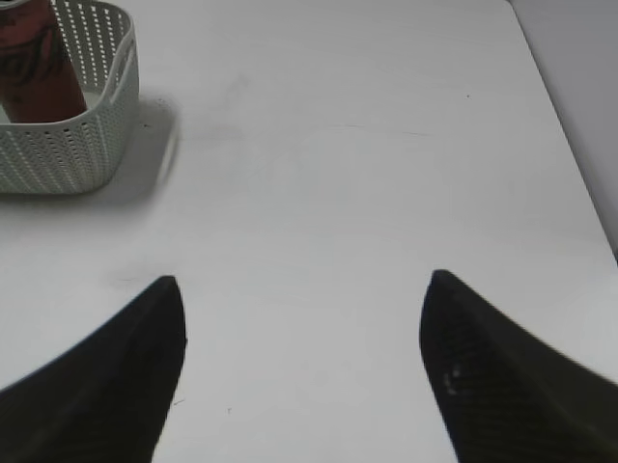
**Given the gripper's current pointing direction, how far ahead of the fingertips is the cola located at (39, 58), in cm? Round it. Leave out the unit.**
24

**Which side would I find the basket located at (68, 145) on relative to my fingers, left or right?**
left

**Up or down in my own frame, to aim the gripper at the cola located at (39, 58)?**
up

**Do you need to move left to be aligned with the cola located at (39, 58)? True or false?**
True

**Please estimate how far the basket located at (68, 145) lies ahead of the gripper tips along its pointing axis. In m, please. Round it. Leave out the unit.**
0.22

